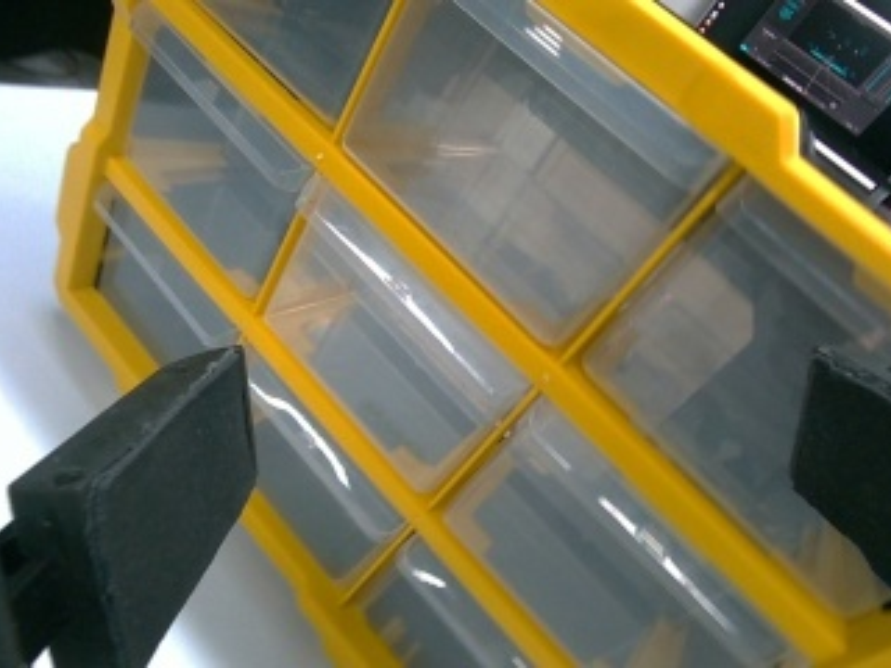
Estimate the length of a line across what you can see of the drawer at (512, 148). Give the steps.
Physical span ≈ 8.0 cm
Edge pixels: (435, 236), (596, 54)
Span in pixels = √((596 − 435)² + (236 − 54)²) = 243 px
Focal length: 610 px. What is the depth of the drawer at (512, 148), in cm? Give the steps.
Depth = focal length × physical span ÷ span in pixels = 610 × 8.0 ÷ 243 = 20.1 cm
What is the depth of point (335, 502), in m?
0.295
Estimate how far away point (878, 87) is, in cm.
137.1
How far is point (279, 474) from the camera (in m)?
0.314
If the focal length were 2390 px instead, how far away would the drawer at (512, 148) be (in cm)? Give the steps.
Depth = focal length × physical span ÷ span in pixels = 2390 × 8.0 ÷ 243 = 78.7 cm
